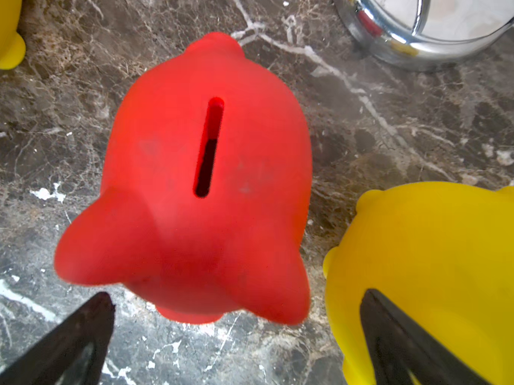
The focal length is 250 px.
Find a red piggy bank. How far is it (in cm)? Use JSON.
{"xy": [191, 227], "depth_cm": 8.3}
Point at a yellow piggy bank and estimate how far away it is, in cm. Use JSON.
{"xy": [462, 287], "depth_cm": 9.6}
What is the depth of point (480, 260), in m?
0.099
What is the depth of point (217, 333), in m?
0.181
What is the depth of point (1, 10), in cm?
16.1
